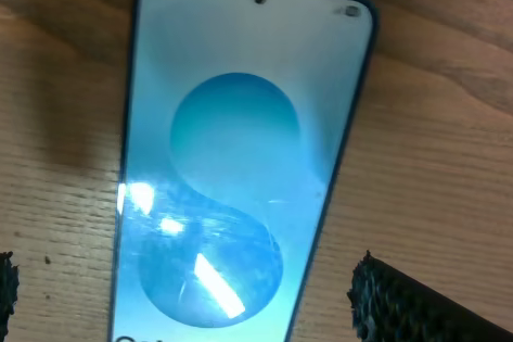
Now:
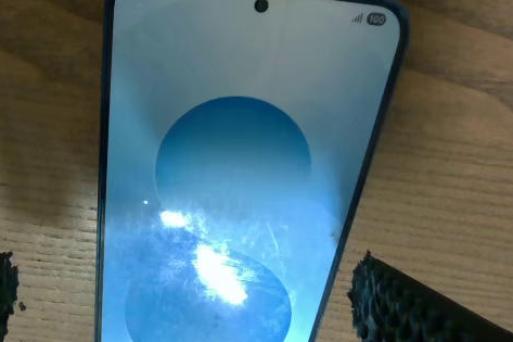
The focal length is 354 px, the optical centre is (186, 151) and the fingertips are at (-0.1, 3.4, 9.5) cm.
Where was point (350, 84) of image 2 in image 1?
[331, 65]
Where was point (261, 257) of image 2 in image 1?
[257, 215]
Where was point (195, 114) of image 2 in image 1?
[204, 88]
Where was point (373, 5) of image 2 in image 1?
[349, 0]
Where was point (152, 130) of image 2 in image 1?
[168, 101]
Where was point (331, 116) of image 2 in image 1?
[315, 92]
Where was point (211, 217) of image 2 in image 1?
[215, 180]
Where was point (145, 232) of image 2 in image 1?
[159, 190]
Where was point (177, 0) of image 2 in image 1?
out of view
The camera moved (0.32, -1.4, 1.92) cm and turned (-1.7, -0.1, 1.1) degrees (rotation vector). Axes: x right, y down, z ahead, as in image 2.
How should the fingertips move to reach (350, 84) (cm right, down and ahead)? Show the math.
Same point in image 1: (331, 65)
Lens distortion: small
Without the rotation = (331, 65) rotated by (1.7, 0.1, -1.1) degrees = (331, 51)
Parallax in y = 51 - 84 = -33 px
Pixels from centre = 51 - 151 = -100 px
Depth = (focal length × move down - pixels from centre × move ahead) / parallax = (354 × (-1.4) - (-100) × 1.92) / (-33) = (-495.6 - (-192)) / (-33) = -303.6 / (-33) = 9.2 cm
Right of the camera = (x - centre x) × depth / focal length = (350 - 186) × 9.2 / 354 = 4.3 cm
Down from the camera = (y - centre y) × depth / focal length = (84 - 151) × 9.2 / 354 = -1.7 cm
Offset = (right, down, depth) - fingertips = (4.3, -1.7, 9.2) - (-0.1, 3.4, 9.5) = (4.4, -5.1, -0.3) cm
Is that point where the fingertips would close? no
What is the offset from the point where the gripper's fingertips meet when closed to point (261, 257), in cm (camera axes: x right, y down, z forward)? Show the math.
Same point in image 1: (257, 215)
Lens distortion: small
Without the rotation = (257, 215) rotated by (1.7, 0.1, -1.1) degrees = (258, 203)
Parallax in y = 203 - 257 = -54 px
Pixels from centre = 203 - 151 = 52 px
Depth = (focal length × move down - pixels from centre × move ahead) / parallax = (354 × (-1.4) - 52 × 1.92) / (-54) = (-495.6 - 99.84) / (-54) = -595.44 / (-54) = 11.0 cm
Right of the camera = (x - centre x) × depth / focal length = (261 - 186) × 11.0 / 354 = 2.3 cm
Down from the camera = (y - centre y) × depth / focal length = (257 - 151) × 11.0 / 354 = 3.3 cm
Offset = (right, down, depth) - fingertips = (2.3, 3.3, 11.0) - (-0.1, 3.4, 9.5) = (2.4, -0.1, 1.5) cm
Is that point where the fingertips would close? maybe
